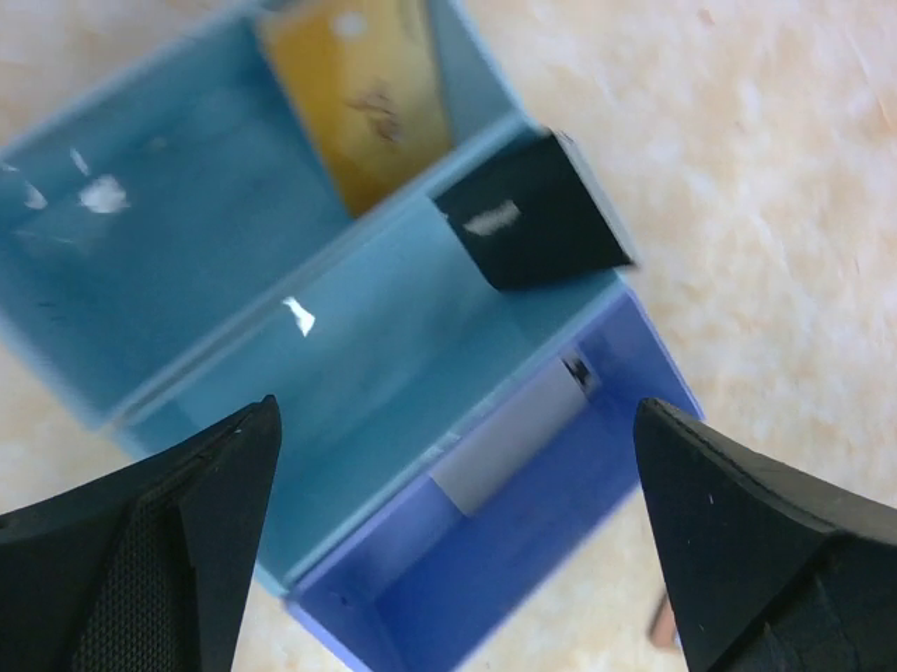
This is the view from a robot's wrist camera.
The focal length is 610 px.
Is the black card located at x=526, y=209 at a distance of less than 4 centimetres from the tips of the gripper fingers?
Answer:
no
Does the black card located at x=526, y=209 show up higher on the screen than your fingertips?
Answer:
yes
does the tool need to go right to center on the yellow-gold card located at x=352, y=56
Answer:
no
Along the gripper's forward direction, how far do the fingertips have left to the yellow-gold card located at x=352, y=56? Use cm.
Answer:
11.7 centimetres
